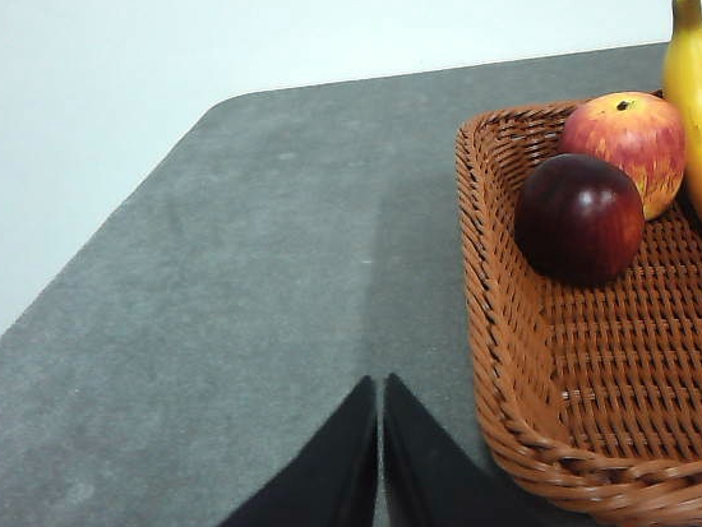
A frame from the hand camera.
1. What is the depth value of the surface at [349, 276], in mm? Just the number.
371
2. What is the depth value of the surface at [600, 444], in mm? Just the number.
229
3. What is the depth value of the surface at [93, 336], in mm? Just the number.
367
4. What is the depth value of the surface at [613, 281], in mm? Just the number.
304
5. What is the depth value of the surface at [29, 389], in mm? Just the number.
336
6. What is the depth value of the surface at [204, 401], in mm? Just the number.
302
